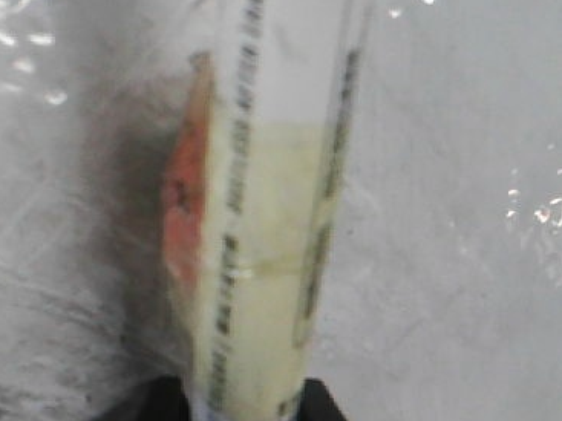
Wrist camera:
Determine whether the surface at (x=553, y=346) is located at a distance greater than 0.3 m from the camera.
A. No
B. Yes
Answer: A
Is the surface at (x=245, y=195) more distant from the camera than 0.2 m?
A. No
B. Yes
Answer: A
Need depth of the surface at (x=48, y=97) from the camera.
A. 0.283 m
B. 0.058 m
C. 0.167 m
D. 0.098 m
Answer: D
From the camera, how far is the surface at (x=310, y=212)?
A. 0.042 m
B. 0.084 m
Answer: B
